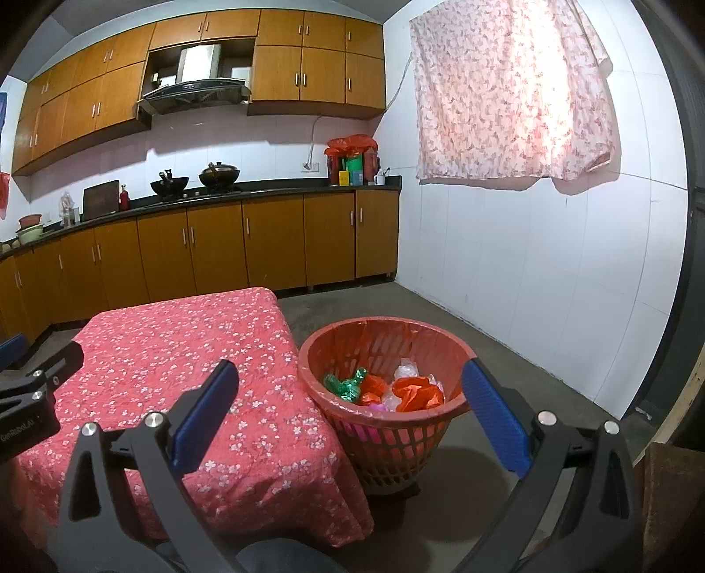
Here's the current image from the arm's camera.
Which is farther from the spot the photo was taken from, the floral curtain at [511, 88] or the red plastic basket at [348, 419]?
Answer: the floral curtain
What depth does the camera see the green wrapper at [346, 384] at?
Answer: 45.5 centimeters
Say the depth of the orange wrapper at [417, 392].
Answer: 35.2 centimeters
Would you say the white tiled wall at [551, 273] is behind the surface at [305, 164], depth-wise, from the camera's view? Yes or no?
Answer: no
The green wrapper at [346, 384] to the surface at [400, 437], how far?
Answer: 16.7 centimeters
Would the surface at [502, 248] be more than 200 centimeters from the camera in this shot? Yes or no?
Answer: no
